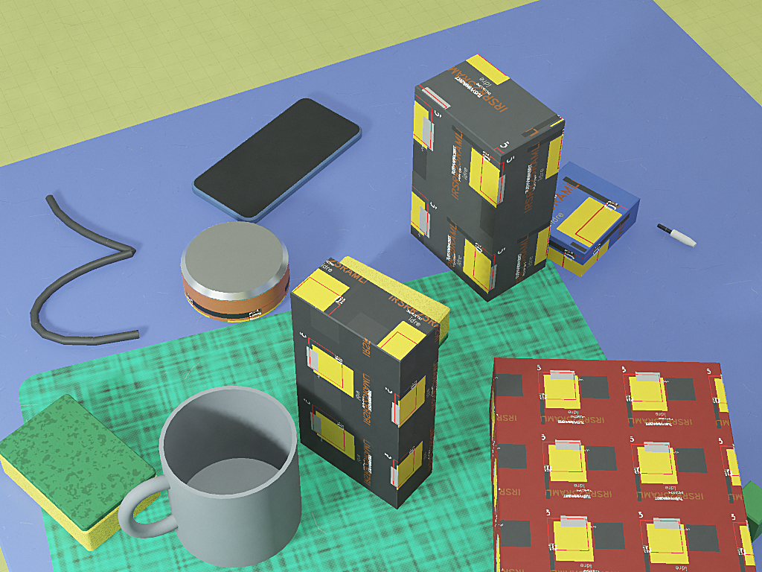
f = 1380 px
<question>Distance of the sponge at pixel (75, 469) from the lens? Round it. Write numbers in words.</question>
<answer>thirty-eight inches</answer>
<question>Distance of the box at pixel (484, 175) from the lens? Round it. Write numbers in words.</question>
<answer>forty inches</answer>
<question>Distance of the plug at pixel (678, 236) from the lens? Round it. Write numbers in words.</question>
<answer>forty-five inches</answer>
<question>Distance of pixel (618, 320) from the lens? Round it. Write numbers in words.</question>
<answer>forty-three inches</answer>
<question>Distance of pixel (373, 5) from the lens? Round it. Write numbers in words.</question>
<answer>one hundred five inches</answer>
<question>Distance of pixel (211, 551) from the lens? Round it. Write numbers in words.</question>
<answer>thirty-seven inches</answer>
